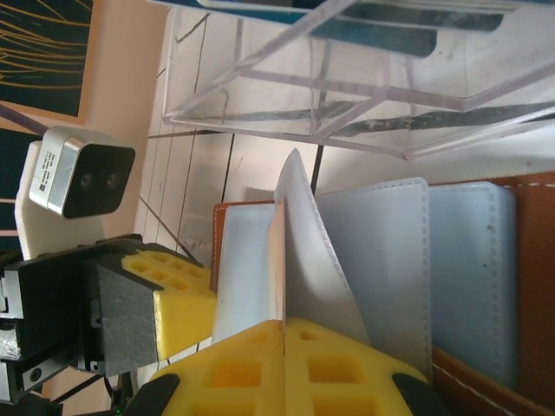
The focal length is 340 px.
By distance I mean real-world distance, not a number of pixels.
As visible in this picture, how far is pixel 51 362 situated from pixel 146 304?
6.3 centimetres

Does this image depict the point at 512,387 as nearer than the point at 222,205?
Yes

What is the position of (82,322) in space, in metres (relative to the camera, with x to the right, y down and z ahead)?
(-0.103, 0.059, 0.180)

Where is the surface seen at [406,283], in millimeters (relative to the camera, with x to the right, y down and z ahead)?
(30, 17, 79)

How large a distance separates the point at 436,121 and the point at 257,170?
10.9 centimetres

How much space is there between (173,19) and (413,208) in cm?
52.2

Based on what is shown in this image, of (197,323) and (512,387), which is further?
(197,323)

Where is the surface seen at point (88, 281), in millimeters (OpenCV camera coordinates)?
(-98, 36, 177)

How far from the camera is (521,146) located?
0.072 meters

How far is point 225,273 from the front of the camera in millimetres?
164

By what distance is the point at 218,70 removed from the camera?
0.266 metres

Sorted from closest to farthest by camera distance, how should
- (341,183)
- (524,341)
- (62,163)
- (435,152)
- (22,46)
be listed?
(524,341) → (435,152) → (341,183) → (62,163) → (22,46)

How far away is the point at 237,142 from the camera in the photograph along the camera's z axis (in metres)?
0.214

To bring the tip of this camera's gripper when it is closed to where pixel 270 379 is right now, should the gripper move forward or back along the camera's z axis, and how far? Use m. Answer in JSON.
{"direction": "back", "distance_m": 0.031}

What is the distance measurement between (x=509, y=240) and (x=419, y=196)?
20mm

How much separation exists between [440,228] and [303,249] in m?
0.035

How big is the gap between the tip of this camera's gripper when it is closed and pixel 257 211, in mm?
69

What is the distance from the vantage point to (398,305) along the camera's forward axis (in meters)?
0.080

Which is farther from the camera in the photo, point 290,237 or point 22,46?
point 22,46

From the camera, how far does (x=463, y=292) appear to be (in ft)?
0.250

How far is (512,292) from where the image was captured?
2.68 inches

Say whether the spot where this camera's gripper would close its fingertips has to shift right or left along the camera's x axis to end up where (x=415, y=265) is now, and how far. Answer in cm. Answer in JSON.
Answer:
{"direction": "right", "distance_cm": 2.9}

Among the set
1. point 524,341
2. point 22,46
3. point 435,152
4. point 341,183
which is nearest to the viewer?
point 524,341

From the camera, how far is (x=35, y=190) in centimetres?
17.0

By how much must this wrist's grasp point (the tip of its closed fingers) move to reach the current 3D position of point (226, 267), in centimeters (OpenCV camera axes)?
(-2.6, -0.8, 7.0)

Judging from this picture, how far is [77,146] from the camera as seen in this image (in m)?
0.162
